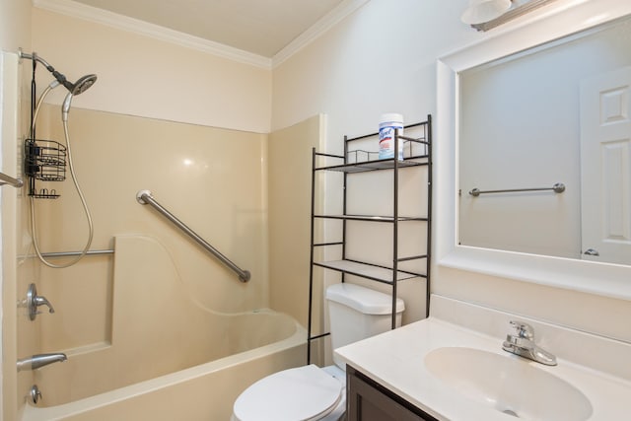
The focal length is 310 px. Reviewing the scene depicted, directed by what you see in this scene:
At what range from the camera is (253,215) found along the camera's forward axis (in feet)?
7.80

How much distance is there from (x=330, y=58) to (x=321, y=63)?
0.09 metres

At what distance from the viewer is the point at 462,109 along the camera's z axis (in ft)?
3.76

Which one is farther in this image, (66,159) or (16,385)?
(66,159)

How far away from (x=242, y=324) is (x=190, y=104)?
5.25 ft

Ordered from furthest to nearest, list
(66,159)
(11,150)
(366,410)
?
(66,159), (11,150), (366,410)

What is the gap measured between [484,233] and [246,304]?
5.77ft

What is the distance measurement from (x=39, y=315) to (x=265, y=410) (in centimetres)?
143

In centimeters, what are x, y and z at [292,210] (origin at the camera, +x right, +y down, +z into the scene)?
(-16, 0, 211)

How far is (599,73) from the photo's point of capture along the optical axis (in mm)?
857

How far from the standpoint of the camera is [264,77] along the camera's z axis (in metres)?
2.41

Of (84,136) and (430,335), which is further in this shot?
(84,136)

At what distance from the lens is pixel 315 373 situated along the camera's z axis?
1.33 m

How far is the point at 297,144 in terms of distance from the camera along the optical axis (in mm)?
2061

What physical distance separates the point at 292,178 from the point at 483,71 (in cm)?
129

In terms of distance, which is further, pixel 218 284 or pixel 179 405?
pixel 218 284

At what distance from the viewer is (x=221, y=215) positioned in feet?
7.34

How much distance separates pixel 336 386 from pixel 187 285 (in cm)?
129

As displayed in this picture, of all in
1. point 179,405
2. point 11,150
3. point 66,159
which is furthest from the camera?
point 66,159

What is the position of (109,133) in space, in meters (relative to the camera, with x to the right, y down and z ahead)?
(-1.24, -0.46, 1.85)

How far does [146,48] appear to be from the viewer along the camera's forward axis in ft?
6.37

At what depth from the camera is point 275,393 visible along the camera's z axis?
1185 mm

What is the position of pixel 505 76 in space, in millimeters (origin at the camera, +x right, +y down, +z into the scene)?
(644, -455, 1046)
